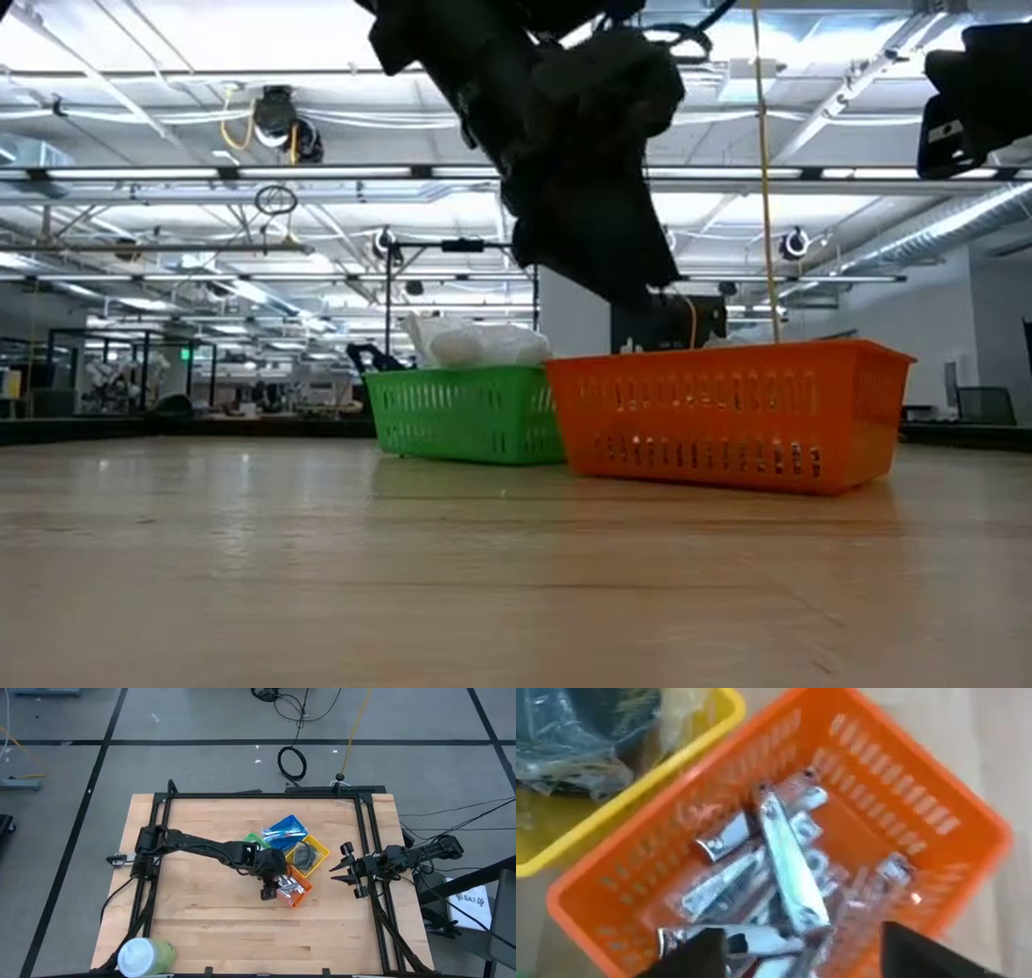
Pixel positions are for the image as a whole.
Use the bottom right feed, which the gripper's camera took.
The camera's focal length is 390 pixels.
distance gripper fingertips→the orange slotted plastic bin at (x=944, y=827) in cm? Return JSON.
=> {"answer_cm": 10.8}
You're trying to reach the yellow plastic bin at (x=705, y=701). Move left or right? Return JSON.
=> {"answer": "left"}
What vertical jog, in the gripper frame, puts the fingertips in line with the yellow plastic bin at (x=705, y=701) in cm? Return JSON. Count down as positive.
=> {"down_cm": -6.5}
Range to the yellow plastic bin at (x=705, y=701) in cm? Return JSON.
=> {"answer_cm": 16.5}
